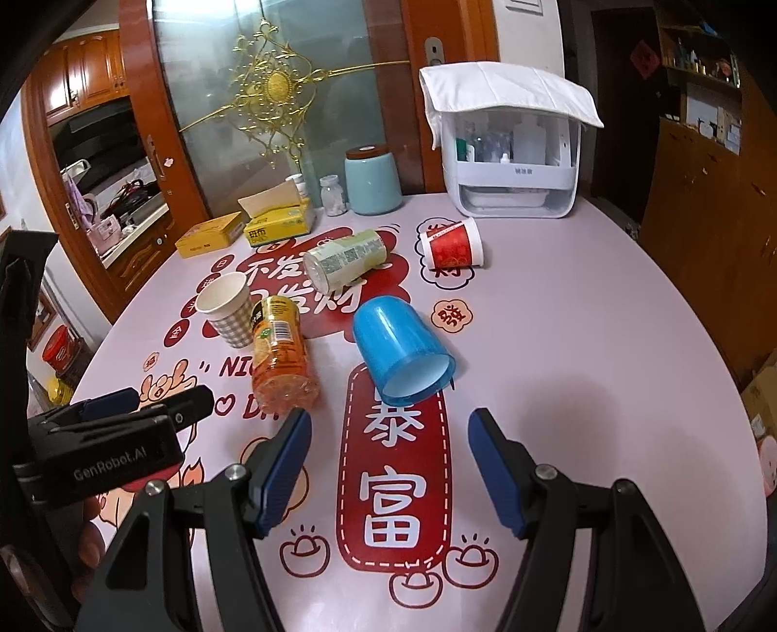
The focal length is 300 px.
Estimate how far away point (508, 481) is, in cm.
7.7
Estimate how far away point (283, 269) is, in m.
0.478
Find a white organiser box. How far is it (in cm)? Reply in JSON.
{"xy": [484, 189], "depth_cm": 46.9}
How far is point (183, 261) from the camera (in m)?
0.609
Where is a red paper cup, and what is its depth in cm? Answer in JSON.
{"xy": [451, 246], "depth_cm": 37.2}
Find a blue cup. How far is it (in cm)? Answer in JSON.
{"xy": [408, 365], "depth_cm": 24.3}
